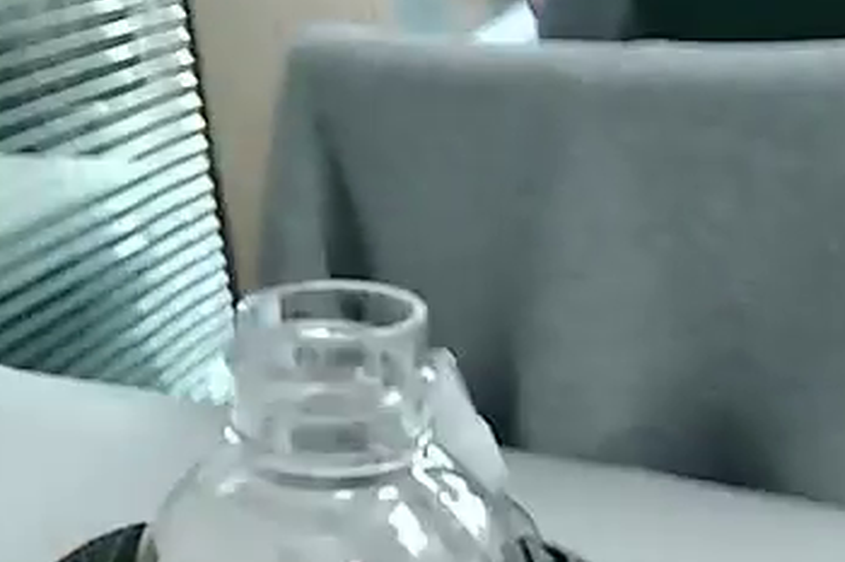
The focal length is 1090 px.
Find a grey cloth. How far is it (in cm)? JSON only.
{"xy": [785, 266], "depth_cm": 50.1}
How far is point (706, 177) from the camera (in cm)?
50.1
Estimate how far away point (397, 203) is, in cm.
59.5
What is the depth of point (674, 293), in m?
0.534
